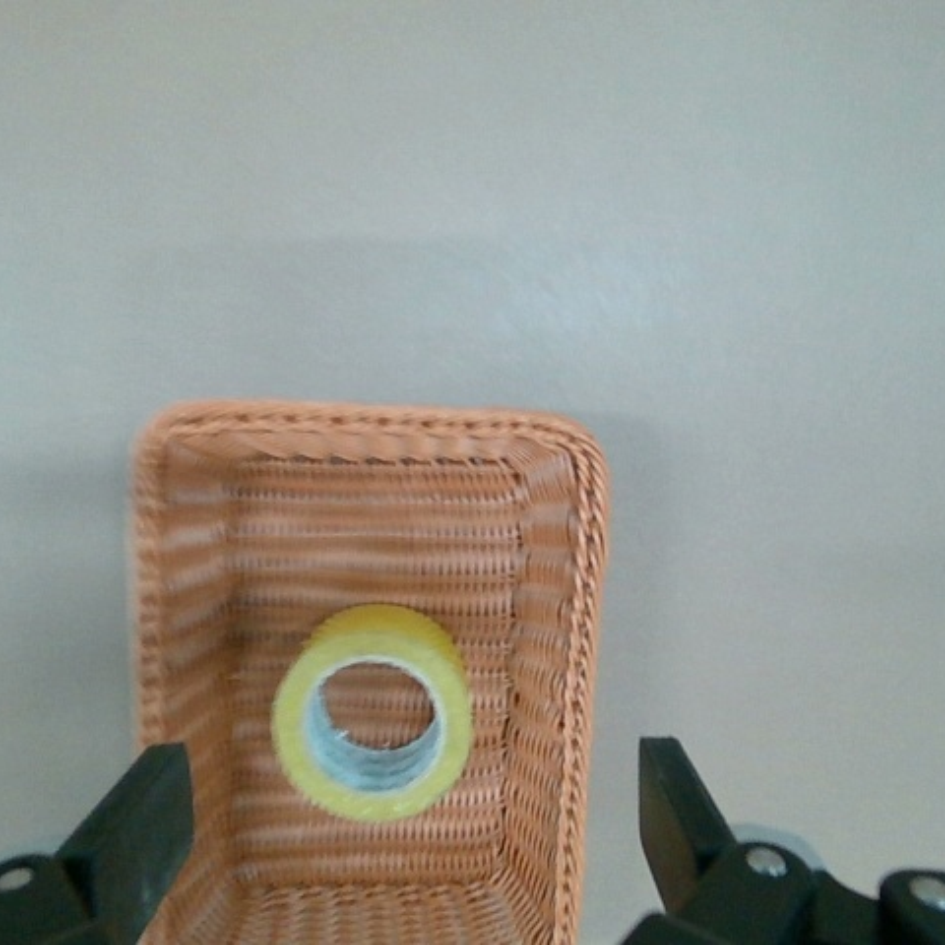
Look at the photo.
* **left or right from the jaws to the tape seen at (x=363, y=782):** Left
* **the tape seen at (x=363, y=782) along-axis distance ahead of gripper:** 255 millimeters
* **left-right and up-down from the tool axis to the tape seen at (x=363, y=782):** Left 45 millimeters and down 146 millimeters
